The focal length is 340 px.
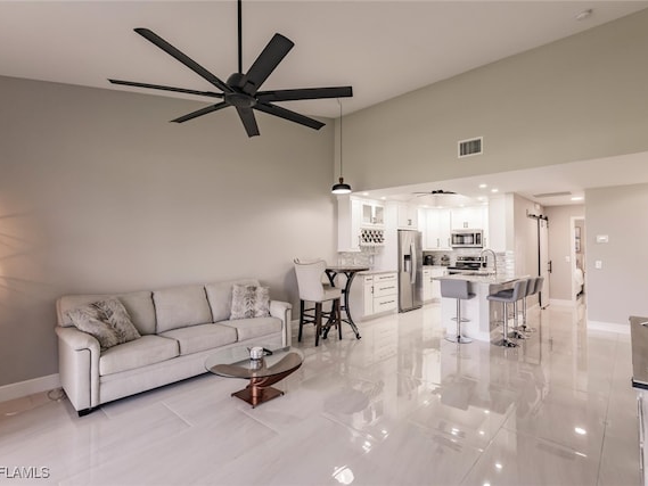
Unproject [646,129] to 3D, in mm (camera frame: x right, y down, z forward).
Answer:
(3302, -1166, 3328)

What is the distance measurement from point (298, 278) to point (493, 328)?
313 cm

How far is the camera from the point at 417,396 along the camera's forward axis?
125 inches

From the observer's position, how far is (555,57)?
3863 mm

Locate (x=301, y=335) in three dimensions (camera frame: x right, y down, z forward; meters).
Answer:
(-0.34, 1.42, 5.17)

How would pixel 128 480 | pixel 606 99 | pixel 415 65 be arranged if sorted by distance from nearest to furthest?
pixel 128 480 < pixel 606 99 < pixel 415 65

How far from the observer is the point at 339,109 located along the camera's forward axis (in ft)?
19.5

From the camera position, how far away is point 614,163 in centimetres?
381

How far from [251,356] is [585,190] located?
5985 millimetres

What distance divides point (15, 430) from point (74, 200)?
2186mm

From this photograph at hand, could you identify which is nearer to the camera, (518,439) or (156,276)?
(518,439)

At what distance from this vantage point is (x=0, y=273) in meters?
3.31

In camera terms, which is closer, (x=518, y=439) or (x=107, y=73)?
(x=518, y=439)

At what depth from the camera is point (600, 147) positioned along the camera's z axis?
3597 millimetres

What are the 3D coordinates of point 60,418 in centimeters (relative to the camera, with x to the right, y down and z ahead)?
(-225, 151, 296)

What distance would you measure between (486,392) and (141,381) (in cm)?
334

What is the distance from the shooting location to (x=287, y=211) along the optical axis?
569cm

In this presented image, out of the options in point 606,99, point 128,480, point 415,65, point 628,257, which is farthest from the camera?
point 628,257

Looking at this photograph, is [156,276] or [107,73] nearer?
[107,73]

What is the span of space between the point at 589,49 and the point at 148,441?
5.72 metres

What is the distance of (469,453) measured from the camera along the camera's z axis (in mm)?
2299

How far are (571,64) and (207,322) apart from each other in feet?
17.4

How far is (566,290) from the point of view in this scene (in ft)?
25.5
